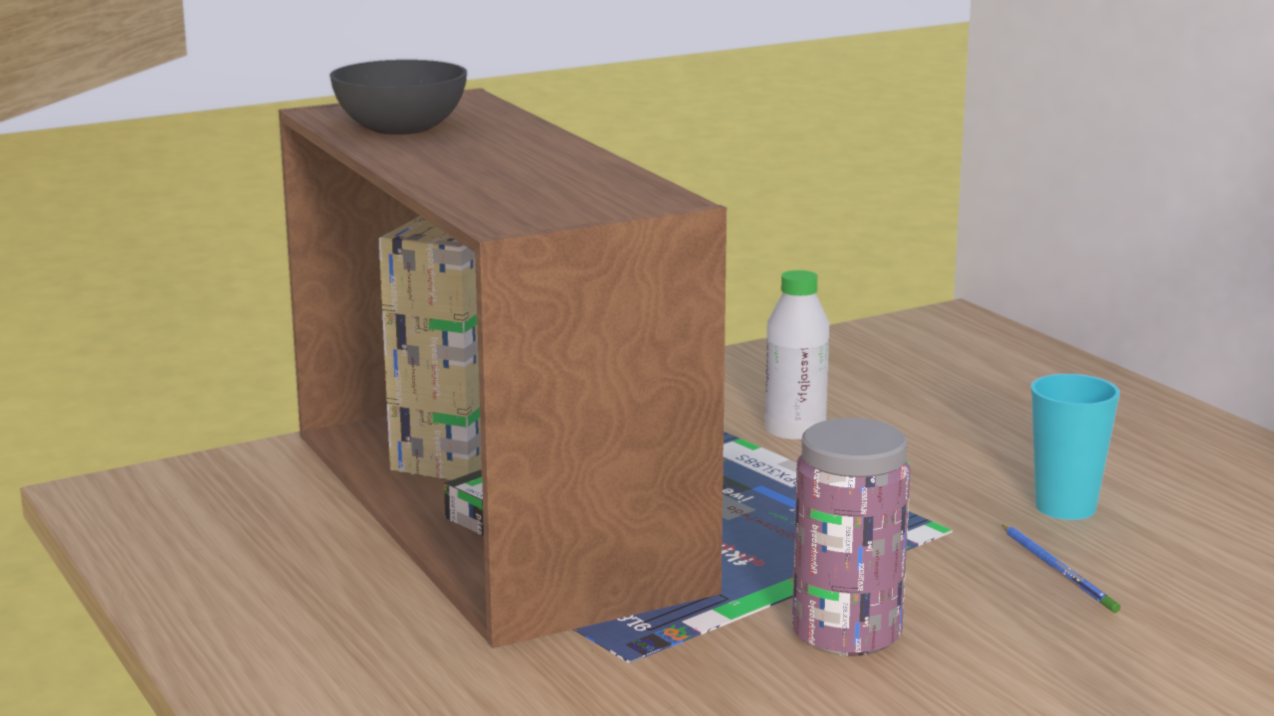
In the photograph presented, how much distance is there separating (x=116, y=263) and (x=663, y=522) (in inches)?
128.85

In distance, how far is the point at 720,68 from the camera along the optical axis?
250.03 inches

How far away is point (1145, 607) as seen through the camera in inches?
52.57

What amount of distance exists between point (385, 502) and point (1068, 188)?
0.73 meters

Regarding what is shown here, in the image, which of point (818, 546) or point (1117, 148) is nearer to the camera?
point (818, 546)

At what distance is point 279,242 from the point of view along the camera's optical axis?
449.6 centimetres

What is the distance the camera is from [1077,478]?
1.45 meters

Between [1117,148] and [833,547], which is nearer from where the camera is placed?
[833,547]

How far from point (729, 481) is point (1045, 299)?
18.88 inches

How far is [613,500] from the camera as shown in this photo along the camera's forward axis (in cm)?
128.6

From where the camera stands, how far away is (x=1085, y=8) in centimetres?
174.2

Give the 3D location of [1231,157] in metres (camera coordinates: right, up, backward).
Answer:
(0.496, 0.167, -1.622)

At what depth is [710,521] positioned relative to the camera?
132.7 centimetres

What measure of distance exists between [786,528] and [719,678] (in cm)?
23.0

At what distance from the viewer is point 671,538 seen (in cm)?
131.7

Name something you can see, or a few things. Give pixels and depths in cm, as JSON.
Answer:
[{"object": "pen", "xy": [1063, 569], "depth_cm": 137.6}, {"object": "jar", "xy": [850, 536], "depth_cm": 123.5}]

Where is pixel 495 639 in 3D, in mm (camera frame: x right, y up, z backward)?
(-93, -185, -1277)

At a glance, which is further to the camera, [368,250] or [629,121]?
[629,121]
